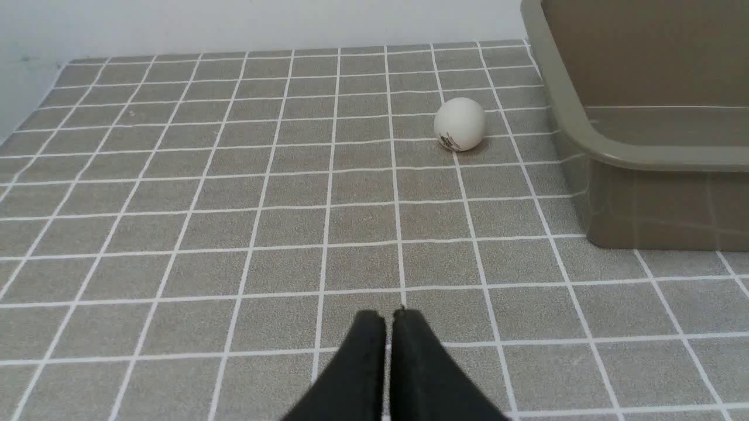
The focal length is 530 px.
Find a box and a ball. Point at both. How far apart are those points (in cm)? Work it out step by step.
Box: pixel (643, 199), depth: about 28.5 cm
Ball: pixel (460, 124), depth: about 39.8 cm
Difference across the image: about 10.1 cm
Depth difference = 39.8 - 28.5 = 11.3 cm
Straight-line distance = sqrt(difference across the image^2 + depth difference^2) = sqrt(10.1^2 + 11.3^2) = 15.2 cm
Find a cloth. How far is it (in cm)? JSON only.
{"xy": [234, 222], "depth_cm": 34.8}
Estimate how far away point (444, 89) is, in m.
0.488
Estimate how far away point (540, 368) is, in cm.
26.8
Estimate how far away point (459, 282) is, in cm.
31.0
